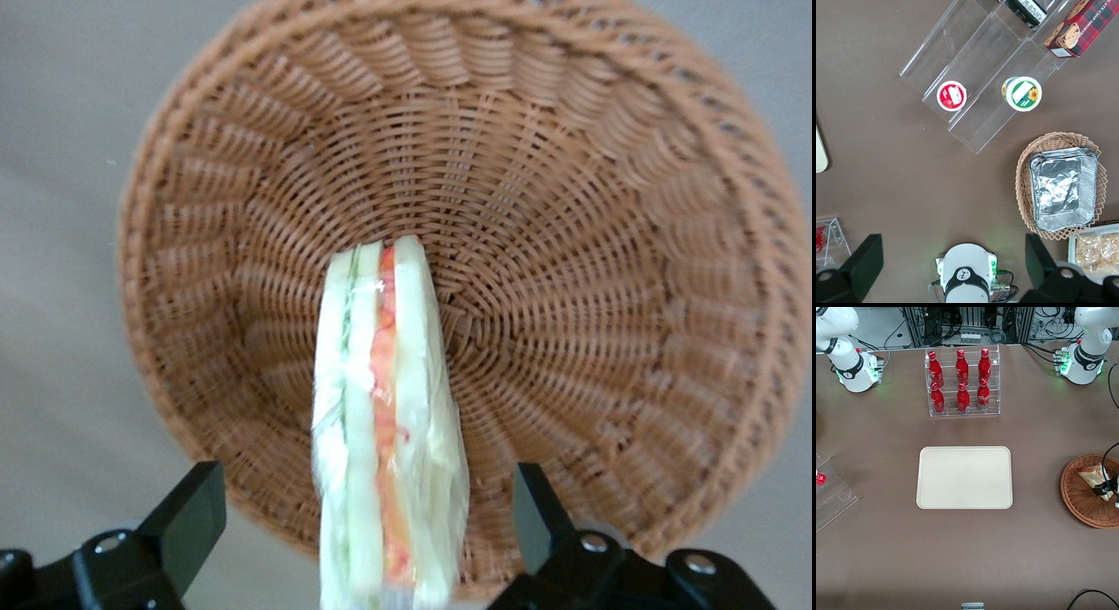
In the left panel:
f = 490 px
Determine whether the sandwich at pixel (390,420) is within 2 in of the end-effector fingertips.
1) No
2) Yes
2)
